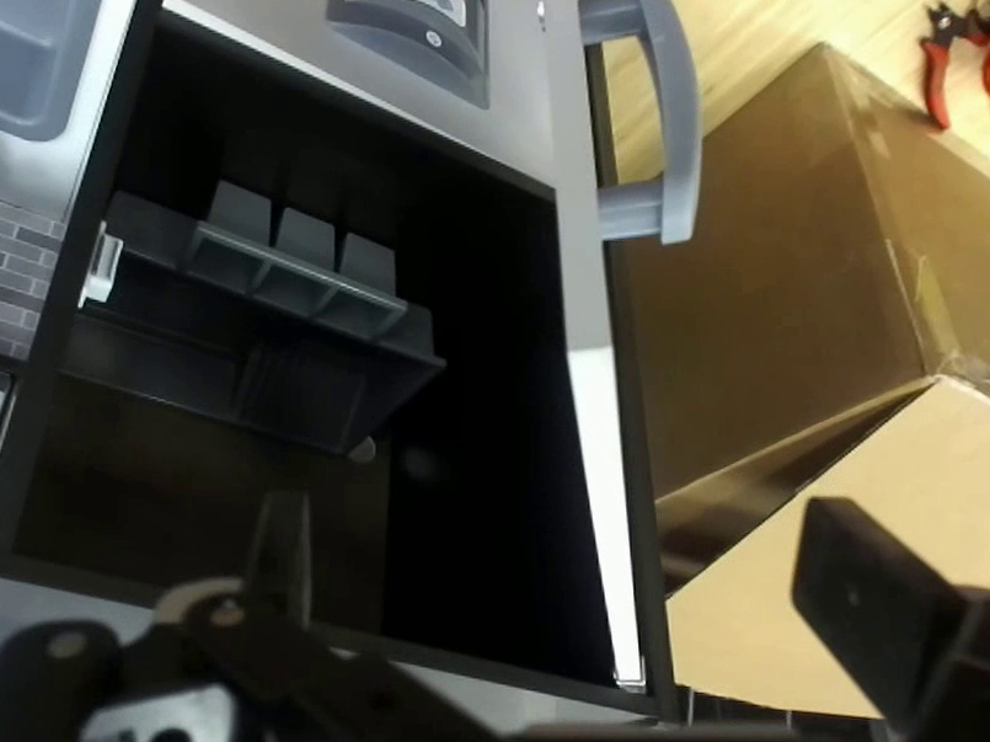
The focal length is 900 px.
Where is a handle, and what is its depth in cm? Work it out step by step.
Location: (937, 55)
Endpoints: (934, 41), (940, 129)
Size in pixels = √((940 − 934)² + (129 − 41)²) = 88 px
True size ≈ 7.0 cm
Depth = focal length × true size ÷ size in pixels = 900 × 7.0 ÷ 88 = 71.6 cm
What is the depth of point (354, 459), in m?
0.694
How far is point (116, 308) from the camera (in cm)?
59.8
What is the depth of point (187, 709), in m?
0.113
